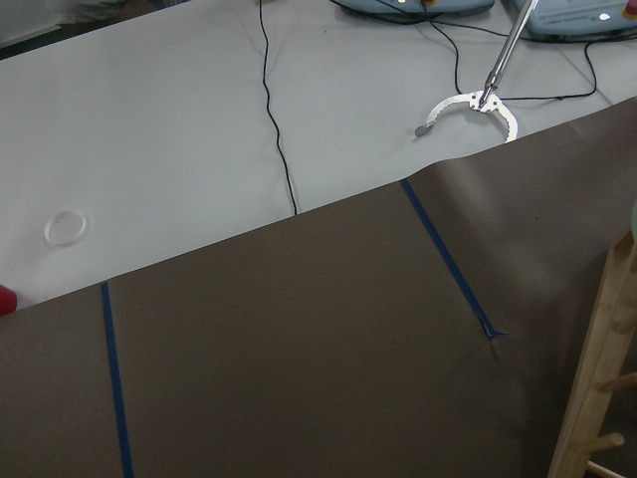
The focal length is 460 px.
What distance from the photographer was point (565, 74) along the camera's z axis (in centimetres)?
79.3

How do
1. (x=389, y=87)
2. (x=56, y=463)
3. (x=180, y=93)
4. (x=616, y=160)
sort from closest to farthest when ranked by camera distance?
(x=56, y=463), (x=616, y=160), (x=389, y=87), (x=180, y=93)

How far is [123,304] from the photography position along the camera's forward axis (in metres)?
0.562

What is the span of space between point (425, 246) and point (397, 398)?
0.179 m

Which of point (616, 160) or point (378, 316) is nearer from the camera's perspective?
point (378, 316)

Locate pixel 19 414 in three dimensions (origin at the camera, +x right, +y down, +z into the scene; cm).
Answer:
(-33.3, 19.2, 51.1)

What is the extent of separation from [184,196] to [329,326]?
14.71 inches

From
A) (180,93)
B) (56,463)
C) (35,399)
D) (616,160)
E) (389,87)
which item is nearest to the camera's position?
(56,463)

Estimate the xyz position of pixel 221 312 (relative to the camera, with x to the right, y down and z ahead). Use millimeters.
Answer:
(-114, 82, 542)

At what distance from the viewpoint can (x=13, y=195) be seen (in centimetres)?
80.2

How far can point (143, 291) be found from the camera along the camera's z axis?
1.861 feet

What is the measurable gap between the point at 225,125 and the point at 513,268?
0.541 meters

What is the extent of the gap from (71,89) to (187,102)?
258mm

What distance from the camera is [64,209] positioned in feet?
2.542

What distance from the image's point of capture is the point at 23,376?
532mm

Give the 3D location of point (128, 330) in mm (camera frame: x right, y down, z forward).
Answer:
(-224, 104, 545)

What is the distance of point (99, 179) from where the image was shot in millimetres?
797

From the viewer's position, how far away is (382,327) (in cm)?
51.1

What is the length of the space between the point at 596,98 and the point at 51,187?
93.4 centimetres

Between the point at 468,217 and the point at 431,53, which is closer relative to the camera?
the point at 468,217

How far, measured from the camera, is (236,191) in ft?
2.457

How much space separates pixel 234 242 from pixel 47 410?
0.915 feet

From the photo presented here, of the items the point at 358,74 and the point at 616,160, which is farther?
the point at 358,74
